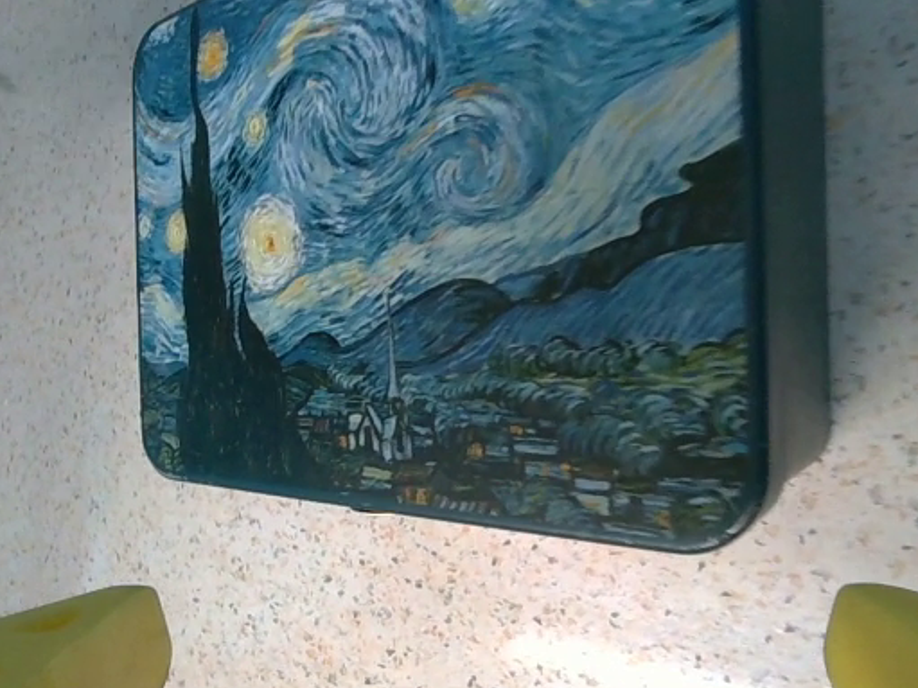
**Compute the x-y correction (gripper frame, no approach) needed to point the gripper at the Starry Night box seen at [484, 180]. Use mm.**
You'd move 2 mm left and 44 mm up.

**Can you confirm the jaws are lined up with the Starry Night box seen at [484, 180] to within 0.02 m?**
No

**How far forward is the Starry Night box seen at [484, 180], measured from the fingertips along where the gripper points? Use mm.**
66 mm along the approach axis.

